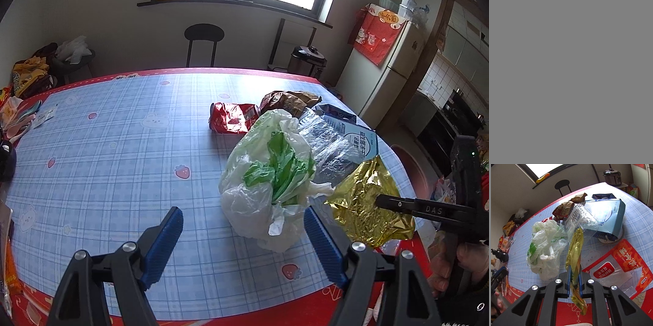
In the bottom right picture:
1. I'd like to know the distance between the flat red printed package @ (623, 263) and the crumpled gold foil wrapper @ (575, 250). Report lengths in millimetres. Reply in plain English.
Taking depth into account, the flat red printed package @ (623, 263) and the crumpled gold foil wrapper @ (575, 250) are 113 mm apart.
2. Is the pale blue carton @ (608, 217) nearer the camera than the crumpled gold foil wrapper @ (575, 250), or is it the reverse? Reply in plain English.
In this photo, of the pale blue carton @ (608, 217) and the crumpled gold foil wrapper @ (575, 250), the one closer to the camera is the crumpled gold foil wrapper.
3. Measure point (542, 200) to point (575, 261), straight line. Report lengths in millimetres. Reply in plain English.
Point (542, 200) and point (575, 261) are 1452 mm apart.
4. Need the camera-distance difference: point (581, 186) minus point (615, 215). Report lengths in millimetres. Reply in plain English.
Point (581, 186) is more remote from the camera than point (615, 215) by 912 mm.
